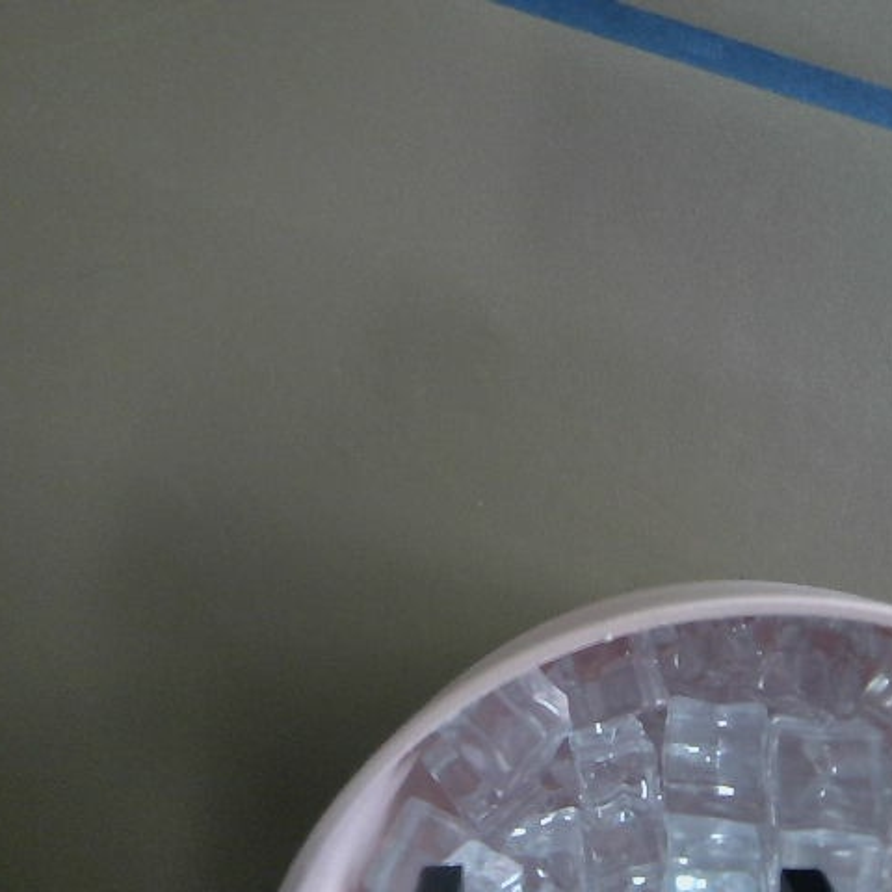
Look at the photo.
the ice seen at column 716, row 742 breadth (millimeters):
23
